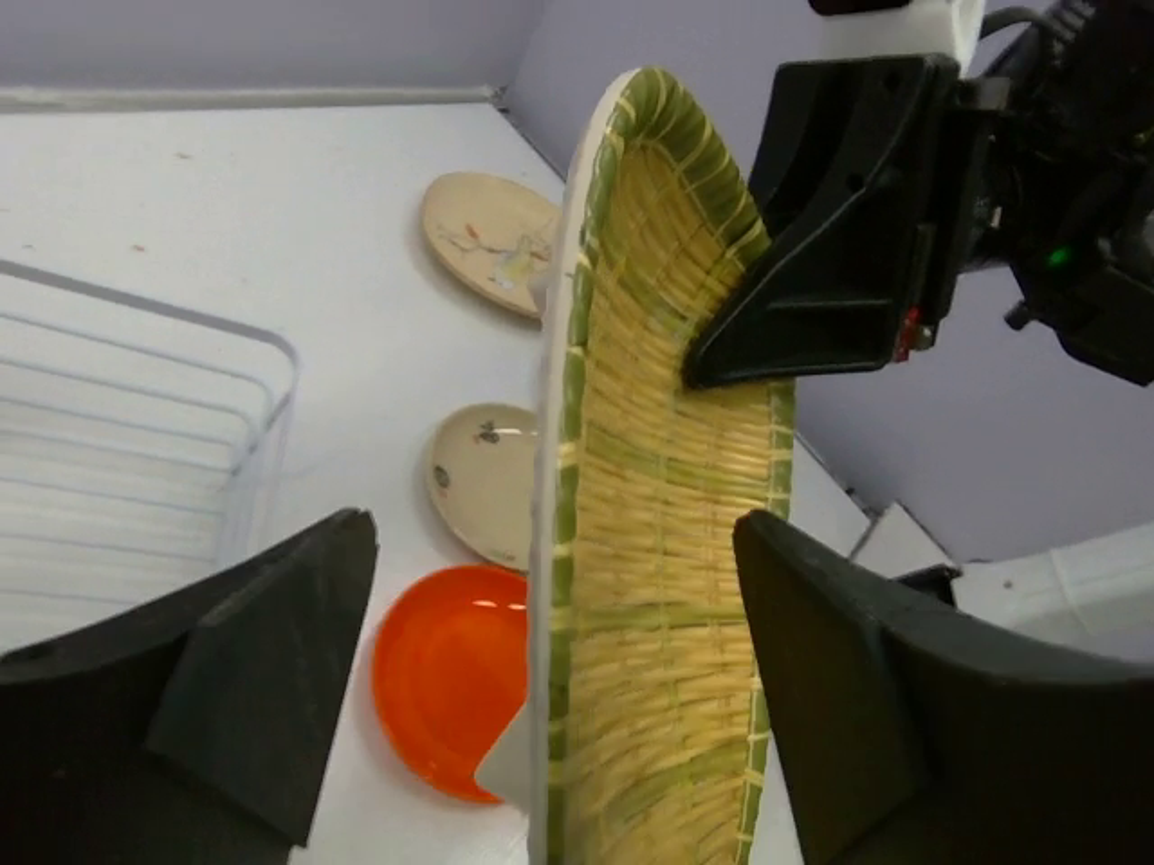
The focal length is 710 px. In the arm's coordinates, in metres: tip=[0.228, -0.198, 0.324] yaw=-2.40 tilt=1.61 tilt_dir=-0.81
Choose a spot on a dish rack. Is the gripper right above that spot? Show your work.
Dish rack: pixel (146, 409)
Going straight down, the gripper lands at: (285, 833)
Offset right in the picture ≈ -0.147 m
Offset up in the picture ≈ 0.228 m
Picture right, in the arm's axes = (cos(yaw), sin(yaw)) = (cos(-2.40), sin(-2.40)) = (-0.737, -0.675)
Picture up, in the arm's axes = (-sin(yaw), cos(yaw)) = (0.675, -0.737)
Move = offset right × picture right + offset up × picture up = -0.147 × (-0.737, -0.675) + 0.228 × (0.675, -0.737) = (0.262, -0.069) m
Target = tip + move = (0.228, -0.198) + (0.262, -0.069) = (0.490, -0.267) m
Length of the move = √(0.262² + (-0.069)²) = 0.271 m
Lined up (within 0.02 m)? 0.271 ≥ 0.02, so no
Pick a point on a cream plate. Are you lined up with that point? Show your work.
Cream plate: pixel (478, 464)
Going straight down, the gripper lands at: (285, 833)
Offset right in the picture ≈ 0.078 m
Offset up in the picture ≈ 0.269 m
Picture right, in the arm's axes = (cos(yaw), sin(yaw)) = (cos(-2.40), sin(-2.40)) = (-0.737, -0.675)
Picture up, in the arm's axes = (-sin(yaw), cos(yaw)) = (0.675, -0.737)
Move = offset right × picture right + offset up × picture up = 0.078 × (-0.737, -0.675) + 0.269 × (0.675, -0.737) = (0.124, -0.251) m
Target = tip + move = (0.228, -0.198) + (0.124, -0.251) = (0.352, -0.449) m
Length of the move = √(0.124² + (-0.251)²) = 0.280 m
Lined up (within 0.02 m)? 0.280 ≥ 0.02, so no
